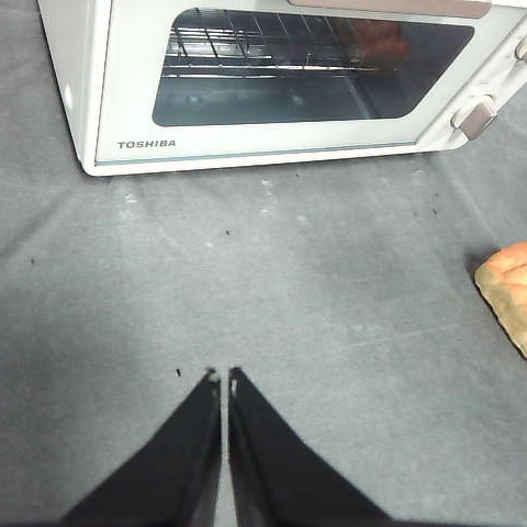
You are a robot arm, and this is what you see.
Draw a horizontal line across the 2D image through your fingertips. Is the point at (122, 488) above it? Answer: No.
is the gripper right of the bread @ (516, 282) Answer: No.
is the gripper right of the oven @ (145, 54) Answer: Yes.
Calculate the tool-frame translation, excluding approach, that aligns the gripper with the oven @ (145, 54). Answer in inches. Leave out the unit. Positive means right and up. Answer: (-1.7, 3.3)
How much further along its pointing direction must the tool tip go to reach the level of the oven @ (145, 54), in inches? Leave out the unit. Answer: 6.9
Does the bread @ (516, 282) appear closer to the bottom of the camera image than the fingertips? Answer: No.
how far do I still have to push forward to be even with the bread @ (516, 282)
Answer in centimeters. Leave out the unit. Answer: 26.4
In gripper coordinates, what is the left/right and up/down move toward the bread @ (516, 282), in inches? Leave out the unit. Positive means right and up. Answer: (9.4, -3.4)
